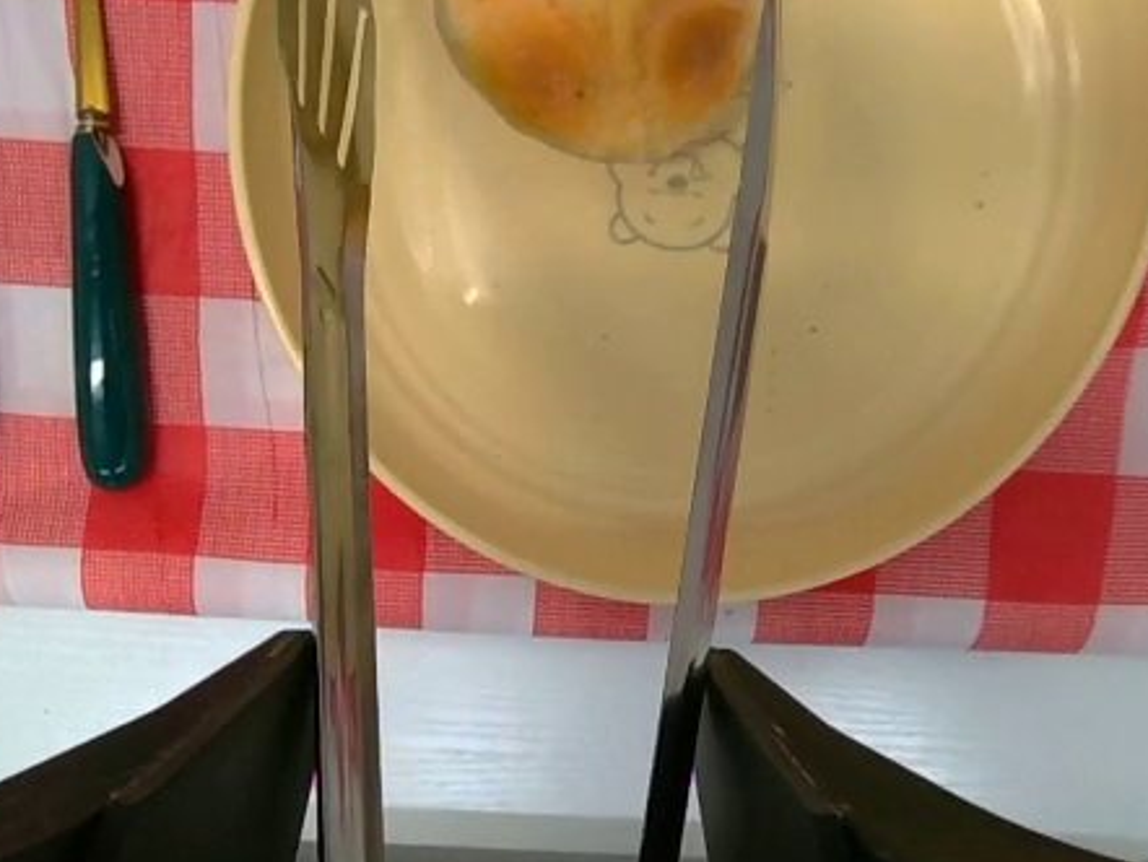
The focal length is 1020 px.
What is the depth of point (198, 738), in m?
0.10
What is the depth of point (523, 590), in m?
0.25
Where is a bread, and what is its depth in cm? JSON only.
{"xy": [603, 29], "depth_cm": 19.0}
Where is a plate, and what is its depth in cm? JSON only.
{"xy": [985, 63], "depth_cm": 22.1}
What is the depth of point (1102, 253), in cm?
22.1
